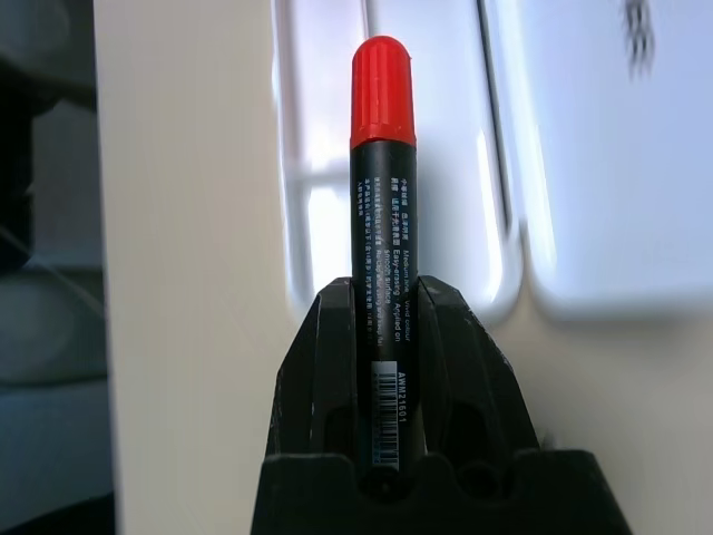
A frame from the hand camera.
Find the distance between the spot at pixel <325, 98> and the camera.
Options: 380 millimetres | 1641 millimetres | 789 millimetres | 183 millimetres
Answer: 183 millimetres
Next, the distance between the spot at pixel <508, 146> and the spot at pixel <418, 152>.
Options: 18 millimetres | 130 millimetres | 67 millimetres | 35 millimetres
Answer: 35 millimetres
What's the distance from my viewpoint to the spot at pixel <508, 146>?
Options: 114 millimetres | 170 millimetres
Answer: 170 millimetres
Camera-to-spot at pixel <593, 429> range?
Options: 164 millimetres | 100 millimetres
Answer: 164 millimetres
